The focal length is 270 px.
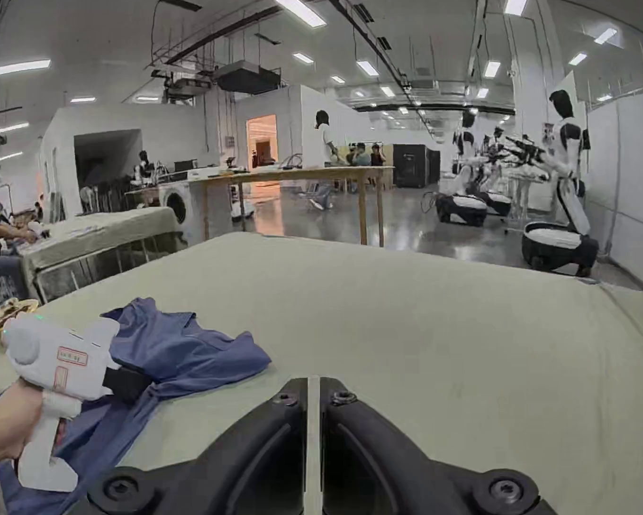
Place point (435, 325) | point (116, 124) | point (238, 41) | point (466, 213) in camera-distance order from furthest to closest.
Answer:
point (238, 41)
point (116, 124)
point (466, 213)
point (435, 325)

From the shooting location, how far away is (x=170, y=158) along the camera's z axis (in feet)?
20.692

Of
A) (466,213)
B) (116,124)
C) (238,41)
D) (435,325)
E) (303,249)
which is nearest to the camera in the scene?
(435,325)

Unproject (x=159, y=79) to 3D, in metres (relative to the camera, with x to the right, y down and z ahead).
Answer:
(-4.321, -4.879, 5.401)

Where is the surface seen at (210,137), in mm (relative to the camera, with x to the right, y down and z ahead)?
(-3282, -3592, 7079)

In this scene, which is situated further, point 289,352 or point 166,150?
point 166,150

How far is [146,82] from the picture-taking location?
5146mm

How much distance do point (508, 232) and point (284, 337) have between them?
3545 millimetres

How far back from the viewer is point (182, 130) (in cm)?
647.5

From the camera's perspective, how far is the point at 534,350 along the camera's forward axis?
375 mm

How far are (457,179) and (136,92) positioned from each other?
7.557 meters

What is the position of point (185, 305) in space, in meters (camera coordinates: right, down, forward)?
(-0.340, 0.119, 0.610)

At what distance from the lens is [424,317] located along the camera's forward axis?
523mm

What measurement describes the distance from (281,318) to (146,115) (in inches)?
304.08

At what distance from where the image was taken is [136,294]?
0.678 m

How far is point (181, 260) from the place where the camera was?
971 mm

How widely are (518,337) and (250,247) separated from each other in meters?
0.958

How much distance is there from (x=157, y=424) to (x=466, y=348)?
50.4cm

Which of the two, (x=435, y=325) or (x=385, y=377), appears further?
(x=435, y=325)

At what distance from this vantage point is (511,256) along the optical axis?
2.172 m

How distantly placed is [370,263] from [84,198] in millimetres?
6927

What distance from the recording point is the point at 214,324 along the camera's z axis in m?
0.530

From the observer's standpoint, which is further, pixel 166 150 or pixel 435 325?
pixel 166 150
